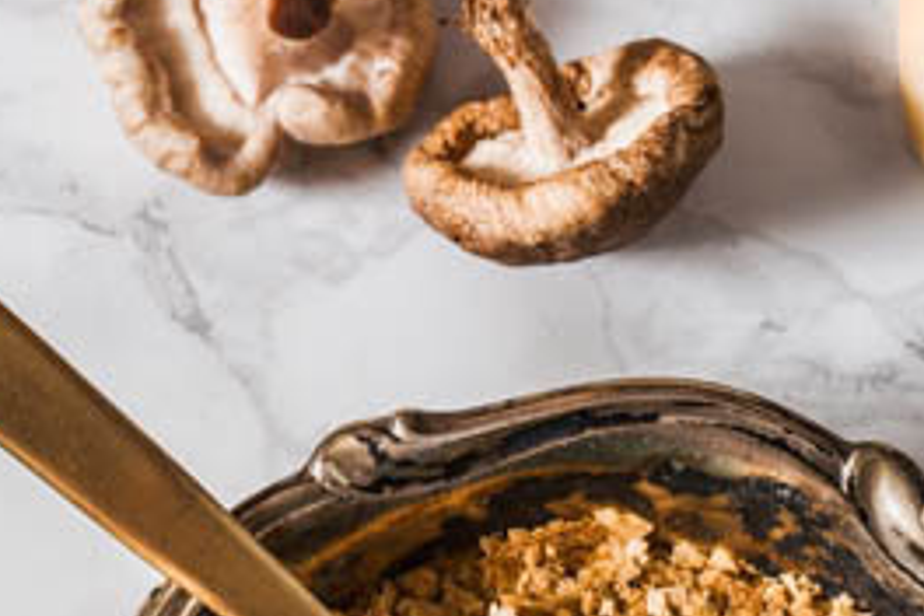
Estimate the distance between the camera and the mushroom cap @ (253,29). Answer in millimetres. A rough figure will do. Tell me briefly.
438mm from the camera.
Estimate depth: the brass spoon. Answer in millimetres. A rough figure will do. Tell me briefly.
It's about 390mm away.
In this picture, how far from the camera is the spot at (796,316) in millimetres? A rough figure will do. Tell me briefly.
Approximately 442mm.
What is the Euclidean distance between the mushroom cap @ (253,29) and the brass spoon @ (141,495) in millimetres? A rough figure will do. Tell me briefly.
It's about 66mm.
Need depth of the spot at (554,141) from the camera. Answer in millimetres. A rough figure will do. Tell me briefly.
It's about 427mm away.
